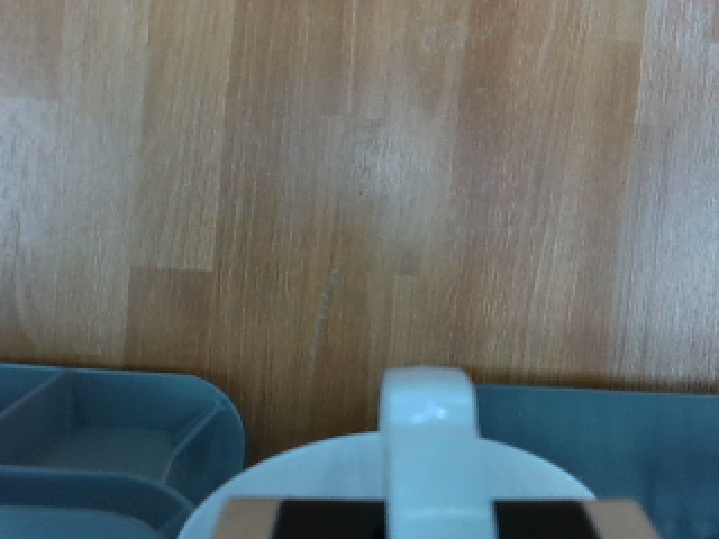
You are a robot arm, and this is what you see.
### Camera distance of the point at (659,295) (centimeters)?
~26.0 centimeters

### Depth estimate for the point at (621,344), please. Use centimeters.
~25.9 centimeters

### Quick one: depth of the point at (32,99) (centimeters)?
~22.8 centimeters

### what is distance of the point at (610,102) to the camera
Use centimeters.
~25.3 centimeters

### camera to the point at (452,209) distance pls
Use centimeters.
~24.9 centimeters

### Please report the distance between the lens and the point at (194,387). Use centimeters.
~22.8 centimeters

